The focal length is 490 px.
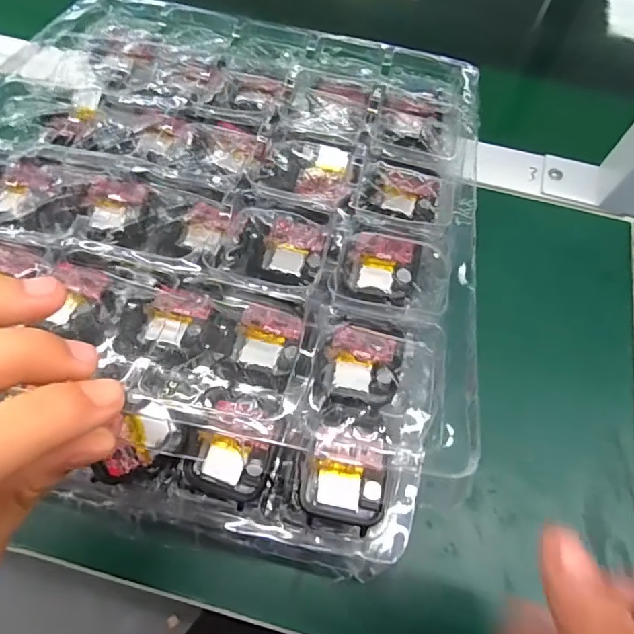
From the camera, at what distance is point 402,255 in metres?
0.26

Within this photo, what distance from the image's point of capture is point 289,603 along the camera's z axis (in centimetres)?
24.8

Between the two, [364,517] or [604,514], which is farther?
[604,514]

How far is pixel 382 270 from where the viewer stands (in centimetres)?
26.1

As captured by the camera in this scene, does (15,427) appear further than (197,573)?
No

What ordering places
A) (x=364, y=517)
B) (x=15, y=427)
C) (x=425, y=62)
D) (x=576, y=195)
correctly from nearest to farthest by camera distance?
(x=15, y=427), (x=364, y=517), (x=425, y=62), (x=576, y=195)

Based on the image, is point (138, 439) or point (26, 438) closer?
point (26, 438)

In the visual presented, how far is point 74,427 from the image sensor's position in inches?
5.13

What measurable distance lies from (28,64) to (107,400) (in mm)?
244

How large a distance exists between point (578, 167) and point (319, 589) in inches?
13.13

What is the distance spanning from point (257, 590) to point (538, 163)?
1.102 ft

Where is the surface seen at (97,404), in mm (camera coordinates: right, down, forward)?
(-61, 24, 137)

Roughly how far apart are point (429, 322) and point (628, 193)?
201mm

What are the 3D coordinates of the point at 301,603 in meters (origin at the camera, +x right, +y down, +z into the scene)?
(-0.008, 0.142, 0.247)

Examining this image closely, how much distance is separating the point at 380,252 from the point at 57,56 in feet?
0.74

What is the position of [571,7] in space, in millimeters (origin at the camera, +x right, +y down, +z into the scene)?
(327, -397, 628)

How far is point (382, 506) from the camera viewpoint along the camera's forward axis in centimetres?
20.7

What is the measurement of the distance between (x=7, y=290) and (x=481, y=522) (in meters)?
0.24

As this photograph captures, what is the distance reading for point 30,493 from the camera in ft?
0.48

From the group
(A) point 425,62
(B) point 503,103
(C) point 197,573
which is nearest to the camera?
(C) point 197,573

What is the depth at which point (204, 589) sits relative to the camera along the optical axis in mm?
259

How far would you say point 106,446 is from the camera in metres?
0.15

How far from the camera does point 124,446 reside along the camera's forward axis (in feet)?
0.72
